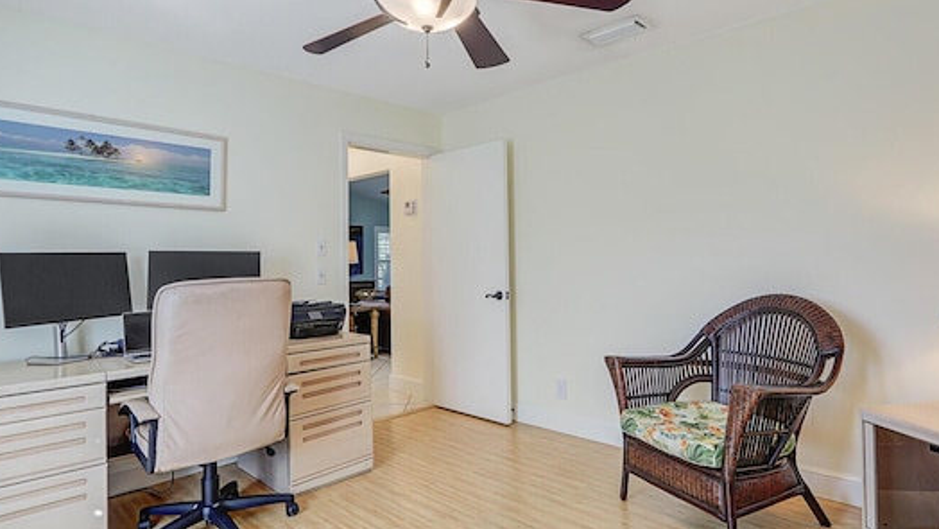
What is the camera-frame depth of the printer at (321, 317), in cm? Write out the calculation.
Opposite edges: (290, 320), (345, 320)
Actual size across the view ≈ 30.2 cm
Size in pixels = 345 − 290 = 55 px
Focal length ≈ 520 px
Depth = focal length × actual size ÷ size in pixels = 520 × 30.2 ÷ 55 = 285.5 cm
